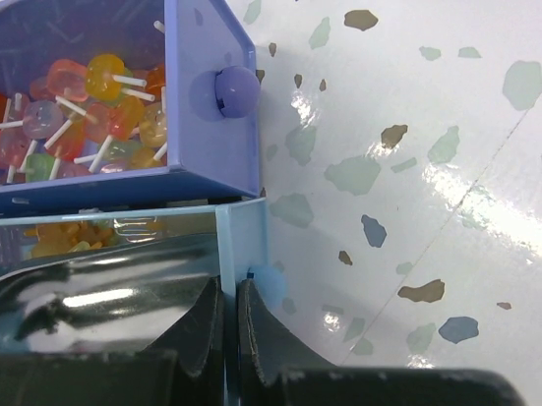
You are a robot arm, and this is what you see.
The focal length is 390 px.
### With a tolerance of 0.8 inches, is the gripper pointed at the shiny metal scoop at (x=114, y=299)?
Nope.

